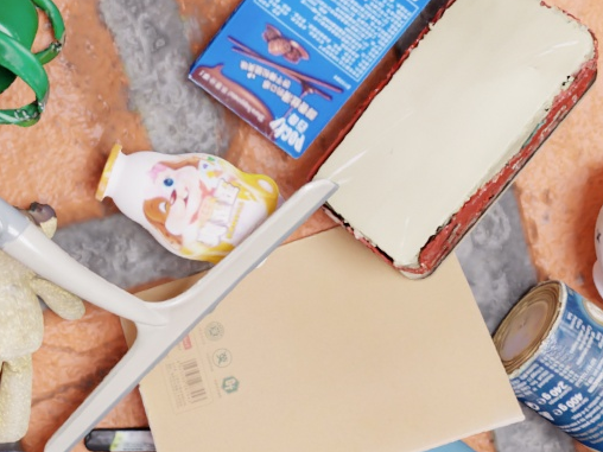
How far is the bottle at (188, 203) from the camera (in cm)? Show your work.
Edges: (110, 150), (271, 214)
Actual span ≈ 10.3 cm
Span in the image = √((271 - 110)² + (214 - 150)²) = 173 px
Focal length ≈ 1090 px
Distance from the camera = focal length × actual span / span in the image = 1090 × 10.3 / 173 = 64.9 cm
